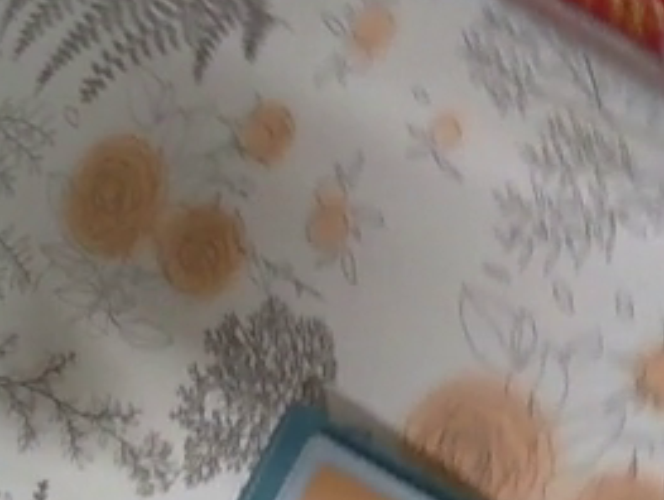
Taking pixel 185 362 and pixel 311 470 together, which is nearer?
pixel 311 470

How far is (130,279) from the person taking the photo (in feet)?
1.01

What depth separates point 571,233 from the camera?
24.7 centimetres

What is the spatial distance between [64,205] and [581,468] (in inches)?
7.44

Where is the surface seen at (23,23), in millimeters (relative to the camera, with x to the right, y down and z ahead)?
(-108, -79, 360)

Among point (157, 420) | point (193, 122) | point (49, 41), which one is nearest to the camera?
point (157, 420)

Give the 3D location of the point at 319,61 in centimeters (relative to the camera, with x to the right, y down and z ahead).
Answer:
(-0.3, -5.5, 29.6)

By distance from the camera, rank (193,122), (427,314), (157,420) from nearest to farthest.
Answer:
1. (427,314)
2. (157,420)
3. (193,122)

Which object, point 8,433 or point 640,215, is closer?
point 640,215

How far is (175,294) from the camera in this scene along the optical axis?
0.984ft

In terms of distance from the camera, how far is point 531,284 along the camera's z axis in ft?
0.82

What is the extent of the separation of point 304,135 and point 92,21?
10.0 cm

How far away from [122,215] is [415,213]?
0.10 m

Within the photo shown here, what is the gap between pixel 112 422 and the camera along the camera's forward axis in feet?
0.98

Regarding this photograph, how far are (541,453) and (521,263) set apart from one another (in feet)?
0.16

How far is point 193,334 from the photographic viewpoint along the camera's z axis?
0.962ft

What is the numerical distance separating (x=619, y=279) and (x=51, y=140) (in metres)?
0.20

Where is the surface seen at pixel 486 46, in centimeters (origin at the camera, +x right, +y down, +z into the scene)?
(4.2, -5.5, 27.2)

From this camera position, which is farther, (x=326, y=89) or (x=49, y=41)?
(x=49, y=41)

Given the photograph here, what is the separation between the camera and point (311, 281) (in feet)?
0.92

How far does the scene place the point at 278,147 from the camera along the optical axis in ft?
0.97

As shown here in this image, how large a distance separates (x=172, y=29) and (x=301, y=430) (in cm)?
14.3

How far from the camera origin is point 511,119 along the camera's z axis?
0.863 feet
